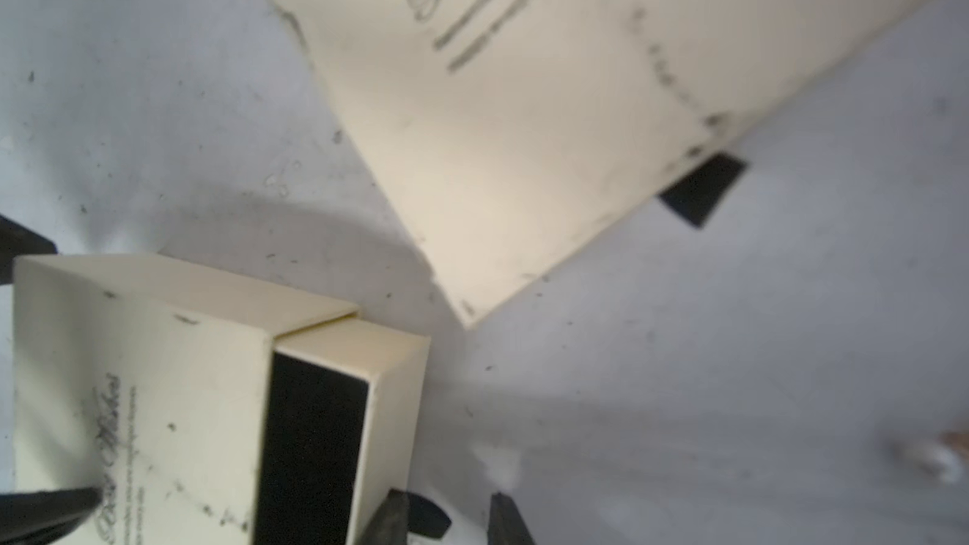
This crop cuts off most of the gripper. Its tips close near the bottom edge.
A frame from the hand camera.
1. Is the cream jewelry box located at (x=143, y=378) further left than the gripper is? Answer yes or no.
yes
2. How far must the jaws travel forward to reach the level of the cream jewelry box located at (x=143, y=378) (cm)? Roughly is fine. Don't use digits.
one centimetre
3. From the gripper's perspective, how far above or below its aim is the cream jewelry box located at (x=143, y=378) (cm)? Roughly is fine. Don't use digits.
three centimetres up
